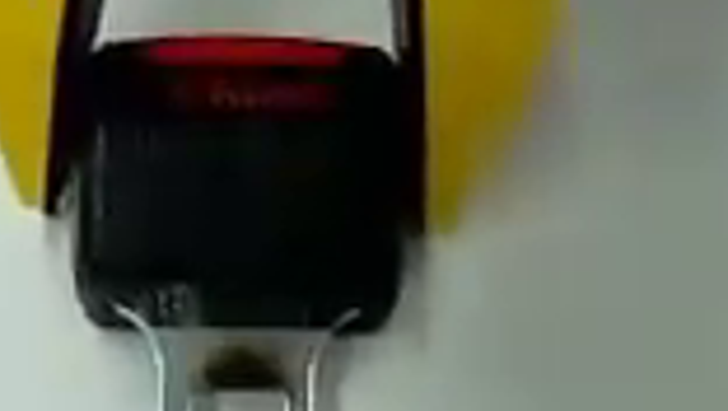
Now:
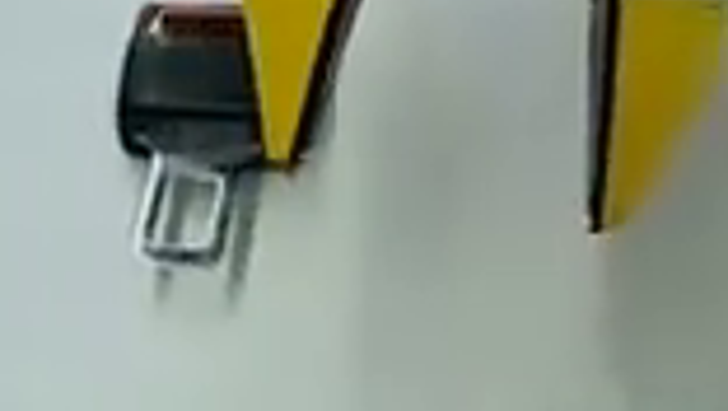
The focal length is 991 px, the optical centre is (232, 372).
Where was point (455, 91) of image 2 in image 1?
out of view
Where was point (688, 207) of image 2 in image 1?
out of view
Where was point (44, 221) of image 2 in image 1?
out of view
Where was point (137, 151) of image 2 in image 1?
out of view
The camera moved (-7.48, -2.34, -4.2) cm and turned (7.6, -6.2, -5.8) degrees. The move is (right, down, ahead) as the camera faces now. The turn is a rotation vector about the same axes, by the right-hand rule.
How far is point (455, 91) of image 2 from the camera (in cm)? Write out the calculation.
In image 1: out of view, so can't triangulate
Depth by eye ≈ 27.2 cm
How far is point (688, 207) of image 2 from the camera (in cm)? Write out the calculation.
In image 1: out of view, so can't triangulate
Depth by eye ≈ 24.7 cm
